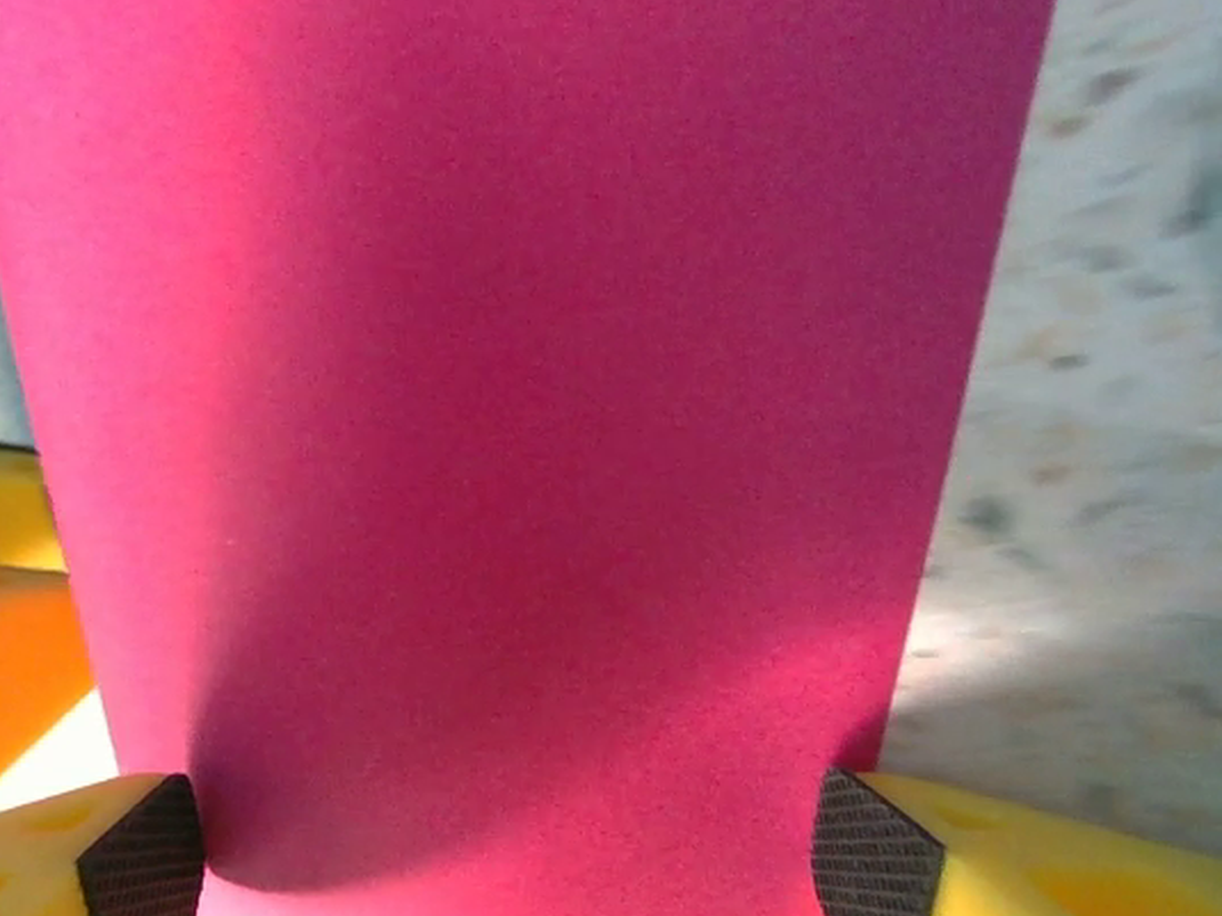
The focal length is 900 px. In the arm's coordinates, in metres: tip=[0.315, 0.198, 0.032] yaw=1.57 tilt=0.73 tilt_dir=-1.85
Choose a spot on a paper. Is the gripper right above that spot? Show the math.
Paper: at (494, 302)
Spot straight below the gripper: (507, 816)
Gap right in the picture ~ 0.004 m
Gap up in the picture ~ 0.053 m
Picture right, in the arm's axes = (cos(yaw), sin(yaw)) = (cos(1.57), sin(1.57)) = (0.001, 1.000)
Picture up, in the arm's axes = (-sin(yaw), cos(yaw)) = (-1.000, 0.001)
Move = gap right * picture right + gap up * picture up = 0.004 * (0.001, 1.000) + 0.053 * (-1.000, 0.001) = (-0.053, 0.004) m
Goal = tip + move = (0.315, 0.198) + (-0.053, 0.004) = (0.262, 0.202) m
Length of the move = sqrt((-0.053)**2 + 0.004**2) = 0.053 m
Lined up (within 0.02 m)? 0.053 >= 0.02, so no
